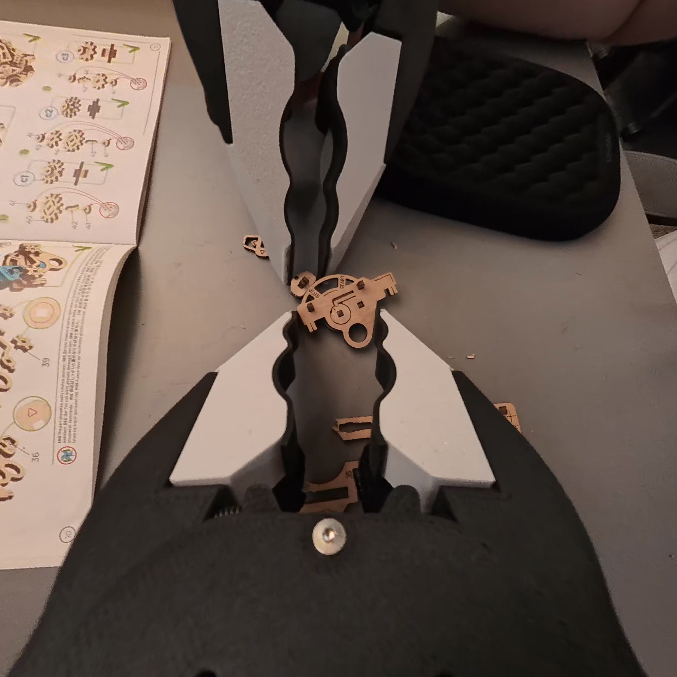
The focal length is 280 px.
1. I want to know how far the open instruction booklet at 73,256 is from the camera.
14.1 centimeters
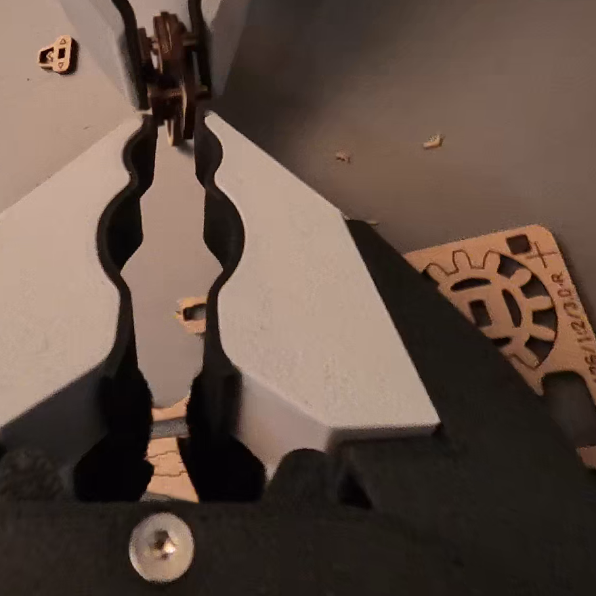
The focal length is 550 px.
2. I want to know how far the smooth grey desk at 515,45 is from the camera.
14.8 centimeters
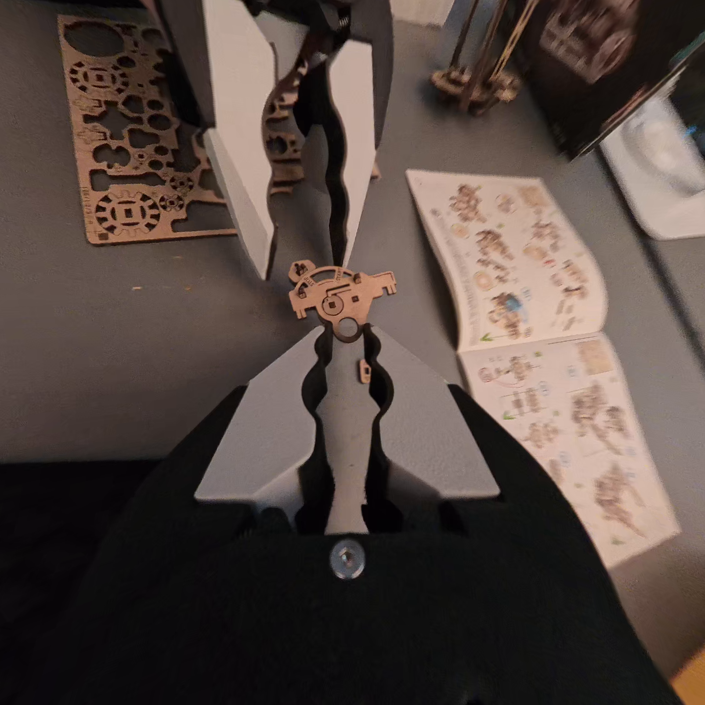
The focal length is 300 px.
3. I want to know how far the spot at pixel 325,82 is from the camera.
13.3 centimeters
